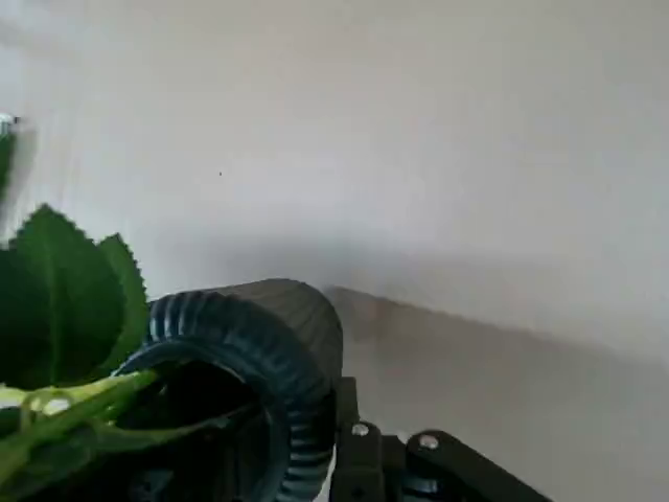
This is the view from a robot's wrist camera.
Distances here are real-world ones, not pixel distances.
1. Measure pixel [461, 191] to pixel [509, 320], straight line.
My estimate is 9.4cm.
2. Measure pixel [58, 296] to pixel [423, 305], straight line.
My estimate is 23.6cm.
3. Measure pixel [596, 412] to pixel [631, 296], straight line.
My estimate is 7.3cm.
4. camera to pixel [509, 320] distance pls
Looks like 26.9cm.
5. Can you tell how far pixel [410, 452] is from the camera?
Approximately 10.5cm.
